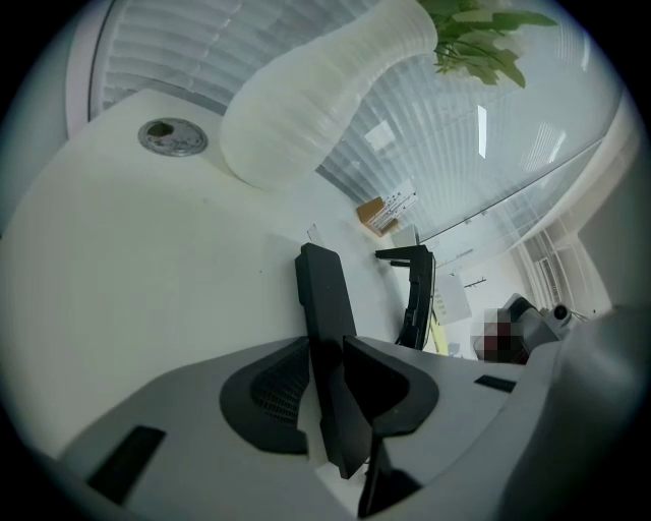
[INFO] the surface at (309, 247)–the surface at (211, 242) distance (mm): 75
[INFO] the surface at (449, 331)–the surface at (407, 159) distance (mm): 3608
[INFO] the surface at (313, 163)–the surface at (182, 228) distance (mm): 125
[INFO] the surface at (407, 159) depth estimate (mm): 292
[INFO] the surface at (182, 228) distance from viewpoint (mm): 78
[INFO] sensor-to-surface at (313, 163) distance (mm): 135
